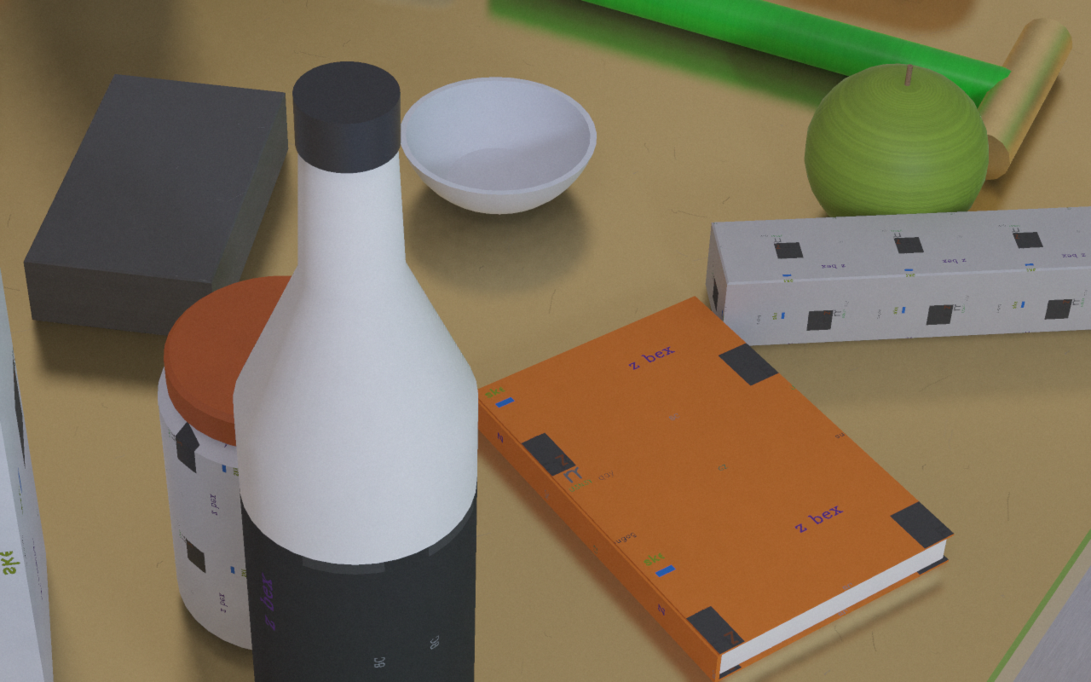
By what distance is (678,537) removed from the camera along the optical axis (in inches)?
36.40

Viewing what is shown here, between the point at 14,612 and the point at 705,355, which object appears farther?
the point at 705,355

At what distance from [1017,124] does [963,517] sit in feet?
0.82

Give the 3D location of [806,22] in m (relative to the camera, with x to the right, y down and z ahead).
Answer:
(0.131, -0.160, 1.183)

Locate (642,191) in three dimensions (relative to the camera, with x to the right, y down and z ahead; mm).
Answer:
(46, -71, 1116)

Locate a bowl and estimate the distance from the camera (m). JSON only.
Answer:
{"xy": [498, 143], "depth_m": 1.132}

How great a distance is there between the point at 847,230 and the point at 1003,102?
0.14 metres

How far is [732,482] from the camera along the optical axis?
0.95 metres

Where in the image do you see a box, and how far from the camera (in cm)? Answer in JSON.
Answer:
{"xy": [157, 204], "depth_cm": 104.2}

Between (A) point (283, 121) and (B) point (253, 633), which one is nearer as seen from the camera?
(B) point (253, 633)

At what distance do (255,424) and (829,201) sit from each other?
0.43 meters

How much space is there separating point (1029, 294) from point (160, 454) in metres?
0.38

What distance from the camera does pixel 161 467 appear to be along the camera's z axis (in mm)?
968

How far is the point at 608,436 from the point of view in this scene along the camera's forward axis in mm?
966

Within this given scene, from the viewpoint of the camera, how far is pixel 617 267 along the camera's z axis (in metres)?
1.07

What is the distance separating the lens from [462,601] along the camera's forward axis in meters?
0.77

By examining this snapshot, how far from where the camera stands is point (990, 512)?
0.96 m

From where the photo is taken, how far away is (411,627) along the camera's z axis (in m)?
0.75

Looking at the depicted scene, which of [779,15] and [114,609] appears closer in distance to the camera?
[114,609]
